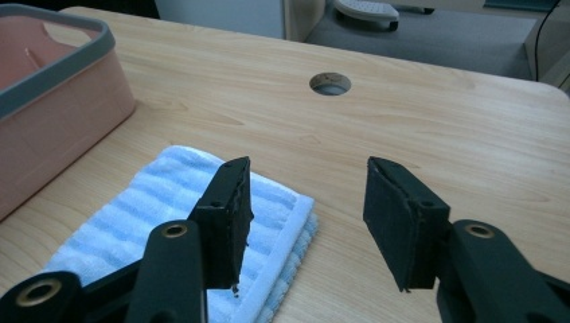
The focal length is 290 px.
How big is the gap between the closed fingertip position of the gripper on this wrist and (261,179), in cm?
11.9

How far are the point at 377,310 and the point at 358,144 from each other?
147 mm

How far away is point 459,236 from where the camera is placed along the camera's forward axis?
63 mm

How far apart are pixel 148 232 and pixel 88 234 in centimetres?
4.3

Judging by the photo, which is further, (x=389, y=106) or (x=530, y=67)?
(x=530, y=67)

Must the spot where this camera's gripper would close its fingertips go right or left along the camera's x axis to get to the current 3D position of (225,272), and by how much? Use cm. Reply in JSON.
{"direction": "left", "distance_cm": 2.4}

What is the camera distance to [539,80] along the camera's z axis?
1.241 m

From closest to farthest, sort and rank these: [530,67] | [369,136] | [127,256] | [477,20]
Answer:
[127,256] < [369,136] < [530,67] < [477,20]

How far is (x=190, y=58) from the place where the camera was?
40.4 cm

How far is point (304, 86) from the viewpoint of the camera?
1.136 feet

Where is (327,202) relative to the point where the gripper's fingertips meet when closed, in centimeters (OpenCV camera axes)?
(2.6, 2.7, 12.4)

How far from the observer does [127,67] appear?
1.295 feet

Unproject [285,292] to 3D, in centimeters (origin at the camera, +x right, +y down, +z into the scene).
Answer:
(0.1, 8.5, 18.9)

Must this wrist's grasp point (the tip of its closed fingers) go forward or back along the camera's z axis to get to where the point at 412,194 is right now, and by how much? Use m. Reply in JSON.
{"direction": "back", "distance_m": 0.040}

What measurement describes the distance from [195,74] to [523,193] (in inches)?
14.37

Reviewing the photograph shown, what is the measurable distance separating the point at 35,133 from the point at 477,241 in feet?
0.990

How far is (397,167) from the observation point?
8.9cm

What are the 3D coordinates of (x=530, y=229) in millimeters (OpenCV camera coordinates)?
(181, 50, 213)

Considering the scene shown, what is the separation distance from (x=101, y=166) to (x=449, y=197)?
0.311m

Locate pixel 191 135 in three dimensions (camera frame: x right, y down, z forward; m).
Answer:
(-0.095, -0.026, 0.298)

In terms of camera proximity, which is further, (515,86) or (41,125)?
(515,86)

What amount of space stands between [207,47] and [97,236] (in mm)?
309

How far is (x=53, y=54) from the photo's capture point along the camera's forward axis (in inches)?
13.77

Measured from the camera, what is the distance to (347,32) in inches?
65.14

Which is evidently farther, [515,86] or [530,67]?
[530,67]

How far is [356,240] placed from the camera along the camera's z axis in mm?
214

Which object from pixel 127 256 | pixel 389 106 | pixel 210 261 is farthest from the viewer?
pixel 389 106
